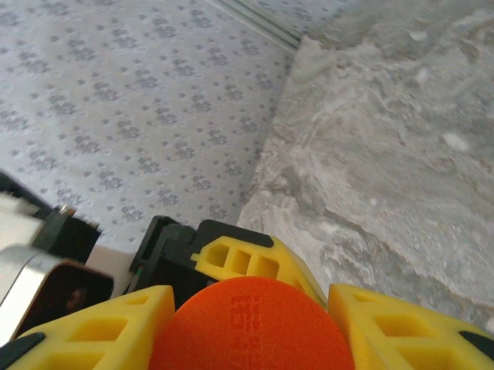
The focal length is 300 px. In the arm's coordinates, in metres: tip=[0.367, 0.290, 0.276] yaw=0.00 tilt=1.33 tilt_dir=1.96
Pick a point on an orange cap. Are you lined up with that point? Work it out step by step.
Orange cap: at (251, 327)
Where the gripper would land if lowered straight down: right of the picture
Offset right in the picture ≈ 0.016 m (measured in the arm's xy plane; from this camera angle, the point appears left of the landing spot)
Offset up in the picture ≈ -0.013 m
Picture right, in the arm's axes = (cos(yaw), sin(yaw)) = (cos(0.00), sin(0.00)) = (1.000, 0.000)
Picture up, in the arm's axes = (-sin(yaw), cos(yaw)) = (0.000, 1.000)
Move = offset right * picture right + offset up * picture up = 0.016 * (1.000, 0.000) + (-0.013) * (0.000, 1.000) = (0.016, -0.013) m
Target = tip + move = (0.367, 0.290) + (0.016, -0.013) = (0.383, 0.277) m
Distance to move = sqrt(0.016^2 + (-0.013)^2) = 0.021 m
Lined up (within 0.02 m)? 0.021 >= 0.02, so no
